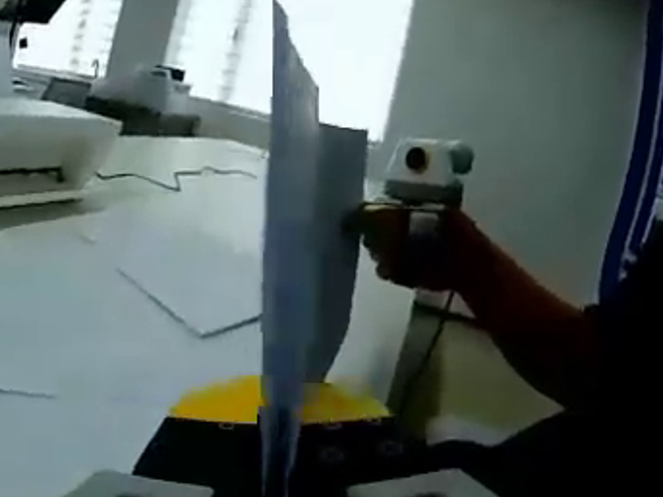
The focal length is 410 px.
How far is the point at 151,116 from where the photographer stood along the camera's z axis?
2290mm

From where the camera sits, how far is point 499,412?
5.471 ft

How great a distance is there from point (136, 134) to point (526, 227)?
2.549 metres

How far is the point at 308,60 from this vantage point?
246.6 centimetres

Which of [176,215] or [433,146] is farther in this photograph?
[176,215]

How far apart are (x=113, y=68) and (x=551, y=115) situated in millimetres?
3320

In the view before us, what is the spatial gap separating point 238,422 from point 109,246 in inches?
19.48

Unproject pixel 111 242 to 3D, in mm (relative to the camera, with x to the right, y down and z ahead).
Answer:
(-303, -1, 506)

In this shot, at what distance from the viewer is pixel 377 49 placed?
7.674 ft

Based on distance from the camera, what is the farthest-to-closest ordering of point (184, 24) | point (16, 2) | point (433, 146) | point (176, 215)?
point (184, 24)
point (16, 2)
point (176, 215)
point (433, 146)

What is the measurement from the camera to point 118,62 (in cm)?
275.5

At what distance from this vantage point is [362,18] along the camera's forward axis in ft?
7.586

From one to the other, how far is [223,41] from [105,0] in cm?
141.9

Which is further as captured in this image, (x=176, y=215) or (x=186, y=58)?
(x=186, y=58)

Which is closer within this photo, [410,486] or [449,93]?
[410,486]

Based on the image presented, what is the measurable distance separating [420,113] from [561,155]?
3.094ft

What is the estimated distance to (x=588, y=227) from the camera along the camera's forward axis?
221.0 cm

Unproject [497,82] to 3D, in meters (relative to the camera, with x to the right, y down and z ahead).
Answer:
(1.048, -0.960, 2.190)

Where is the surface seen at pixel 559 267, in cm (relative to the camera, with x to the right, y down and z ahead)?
(145.9, 17.0, 230.7)

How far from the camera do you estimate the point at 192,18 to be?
2.589 meters

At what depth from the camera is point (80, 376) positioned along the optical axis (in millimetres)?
264

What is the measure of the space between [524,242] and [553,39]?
4.187ft

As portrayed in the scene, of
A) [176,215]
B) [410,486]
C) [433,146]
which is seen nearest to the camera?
[410,486]
